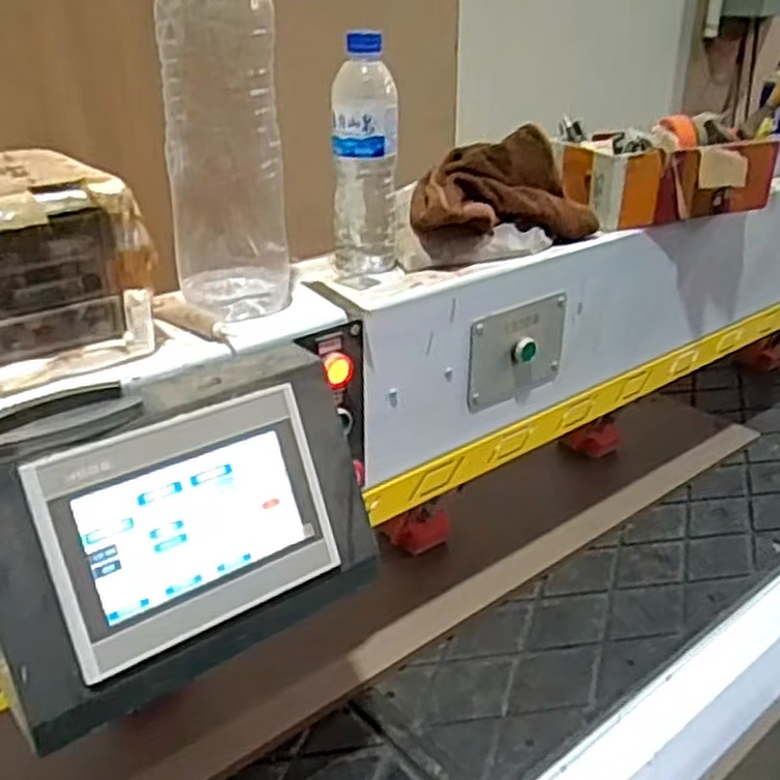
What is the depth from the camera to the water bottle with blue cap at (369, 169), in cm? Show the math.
Edge pixels: (362, 29), (362, 276)
Real size parallel to the image plane ≈ 23.4 cm
Apparent size = 276 - 29 = 247 px
Focal length ≈ 810 px
Depth = focal length · real size / apparent size = 810 · 23.4 / 247 = 76.7 cm
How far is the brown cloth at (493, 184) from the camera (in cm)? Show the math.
Edge pixels: (412, 231), (561, 180)
Real size parallel to the image plane ≈ 16.7 cm
Apparent size = √((561 - 412)² + (231 - 180)²) = 157 px
Depth = focal length · real size / apparent size = 810 · 16.7 / 157 = 86.2 cm
